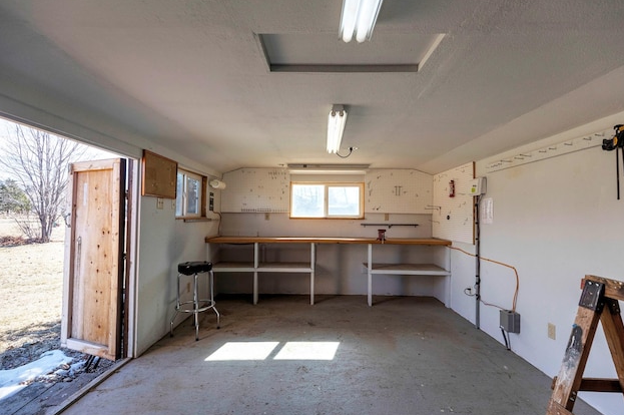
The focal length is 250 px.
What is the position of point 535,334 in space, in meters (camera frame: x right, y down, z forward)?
(2.07, 1.17, 2.35)

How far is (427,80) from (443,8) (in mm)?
566

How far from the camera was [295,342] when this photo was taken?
9.10 ft

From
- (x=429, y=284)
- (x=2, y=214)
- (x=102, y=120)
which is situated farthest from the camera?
(x=429, y=284)

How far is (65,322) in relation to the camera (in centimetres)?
262

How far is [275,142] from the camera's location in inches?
116

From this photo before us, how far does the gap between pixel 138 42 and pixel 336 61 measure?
936mm

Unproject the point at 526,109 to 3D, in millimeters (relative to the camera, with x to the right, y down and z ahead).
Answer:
(1536, -700, 1822)

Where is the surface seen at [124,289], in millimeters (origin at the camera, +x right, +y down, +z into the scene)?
(-1794, 782, 2445)

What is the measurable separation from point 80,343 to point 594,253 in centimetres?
454

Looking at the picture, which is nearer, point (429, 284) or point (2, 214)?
point (2, 214)

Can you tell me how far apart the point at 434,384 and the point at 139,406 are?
2254 mm

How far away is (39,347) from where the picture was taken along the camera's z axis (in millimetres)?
2626

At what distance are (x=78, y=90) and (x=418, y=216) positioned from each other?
15.1 ft

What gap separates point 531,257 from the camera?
95.4 inches

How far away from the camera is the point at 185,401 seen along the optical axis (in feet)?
6.18

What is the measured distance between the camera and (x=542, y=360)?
7.46 feet

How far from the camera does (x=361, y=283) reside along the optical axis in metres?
4.56

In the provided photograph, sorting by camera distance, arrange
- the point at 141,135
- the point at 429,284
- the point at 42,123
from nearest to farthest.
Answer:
the point at 42,123 → the point at 141,135 → the point at 429,284

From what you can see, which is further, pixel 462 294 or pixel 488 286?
pixel 462 294

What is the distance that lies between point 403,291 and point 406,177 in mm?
2015

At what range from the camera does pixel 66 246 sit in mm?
2639
